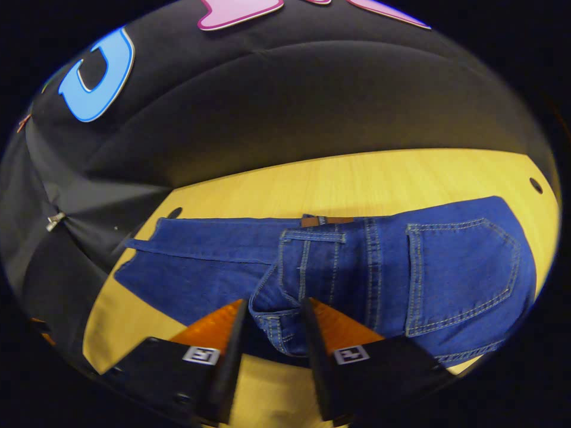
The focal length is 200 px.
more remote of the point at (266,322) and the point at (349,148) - the point at (349,148)
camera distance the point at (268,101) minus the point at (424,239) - 12.9 centimetres
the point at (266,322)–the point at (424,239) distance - 16.3 centimetres
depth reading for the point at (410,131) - 29.7 centimetres
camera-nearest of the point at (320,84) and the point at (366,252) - the point at (366,252)
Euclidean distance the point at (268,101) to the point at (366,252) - 29.9 centimetres
